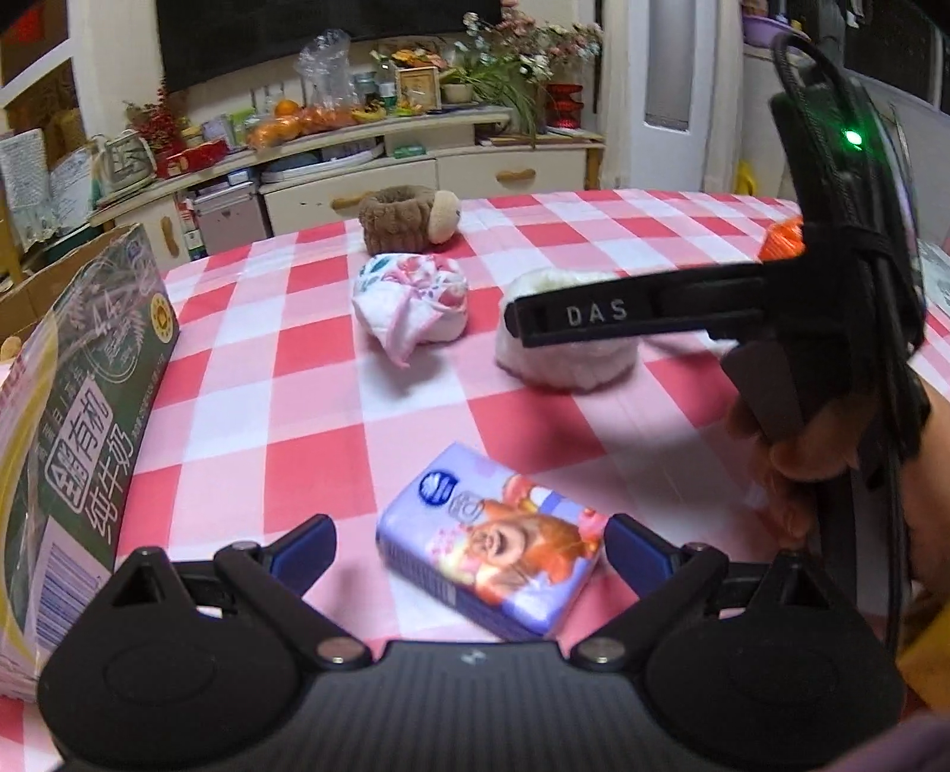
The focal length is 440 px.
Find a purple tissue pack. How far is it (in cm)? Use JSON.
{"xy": [496, 545], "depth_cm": 13.0}
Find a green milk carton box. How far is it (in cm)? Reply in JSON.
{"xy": [100, 398], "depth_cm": 16.2}
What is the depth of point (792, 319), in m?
0.092
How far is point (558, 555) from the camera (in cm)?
12.7
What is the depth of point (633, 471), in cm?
17.9
